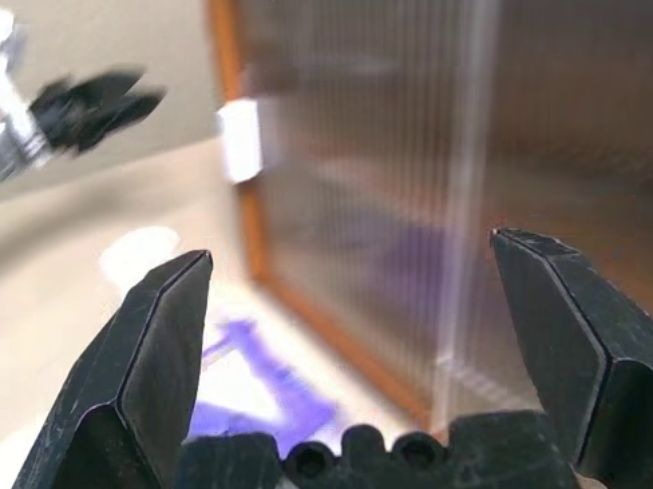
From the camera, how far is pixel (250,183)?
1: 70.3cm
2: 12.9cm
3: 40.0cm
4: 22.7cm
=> 3
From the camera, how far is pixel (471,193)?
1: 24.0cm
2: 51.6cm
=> 1
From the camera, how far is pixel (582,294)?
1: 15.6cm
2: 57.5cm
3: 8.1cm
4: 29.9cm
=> 3
